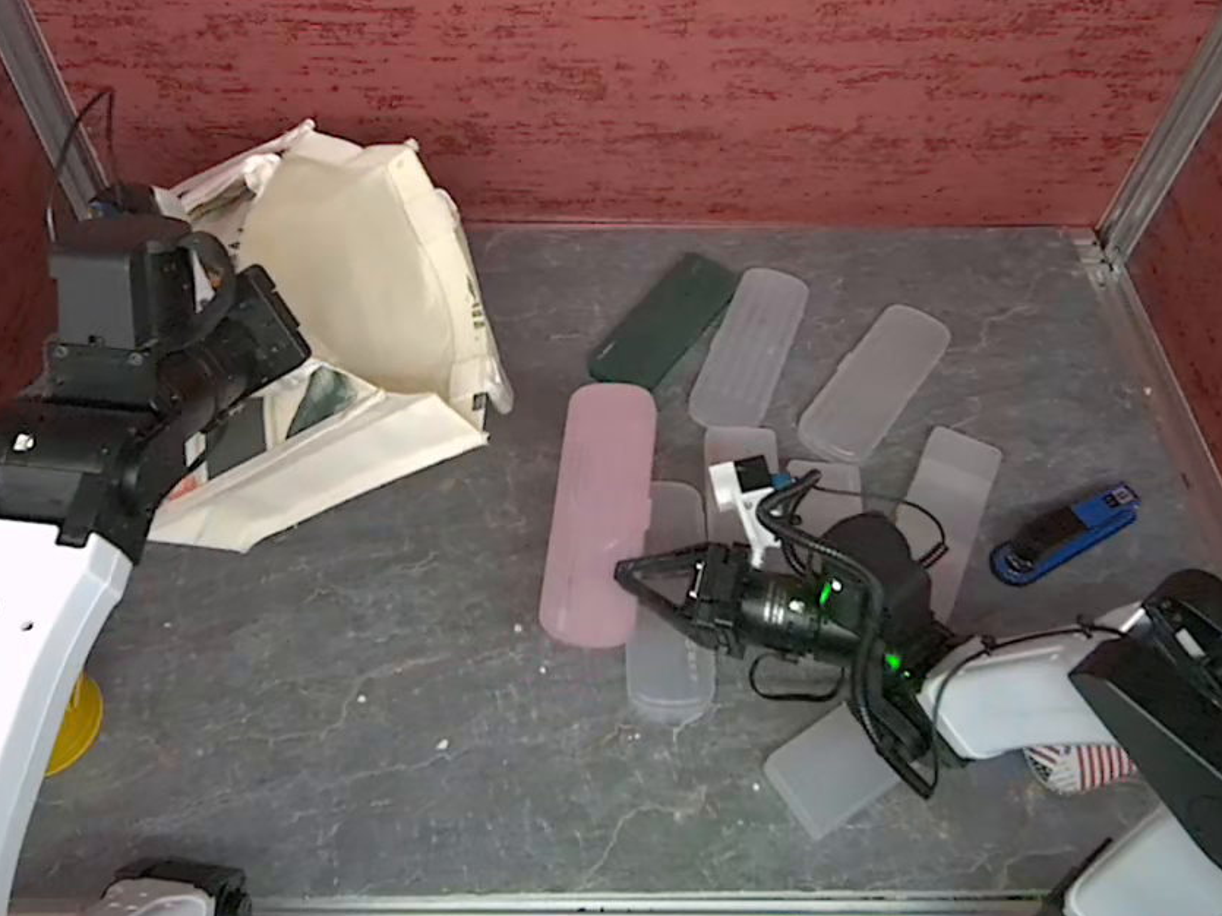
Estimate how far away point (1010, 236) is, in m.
1.23
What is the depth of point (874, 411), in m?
1.07
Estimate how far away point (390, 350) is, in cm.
90.3
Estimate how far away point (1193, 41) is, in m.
1.07
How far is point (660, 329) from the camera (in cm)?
113.2
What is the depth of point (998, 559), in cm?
97.1
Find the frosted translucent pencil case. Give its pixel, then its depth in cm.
(868, 395), 108.4 cm
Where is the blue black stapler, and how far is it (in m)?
(1104, 512), 0.964 m
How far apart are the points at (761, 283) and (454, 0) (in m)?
0.44
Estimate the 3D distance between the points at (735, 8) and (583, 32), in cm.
15.0
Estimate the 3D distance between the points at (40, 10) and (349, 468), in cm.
59.1
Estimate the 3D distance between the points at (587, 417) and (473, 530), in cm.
18.6
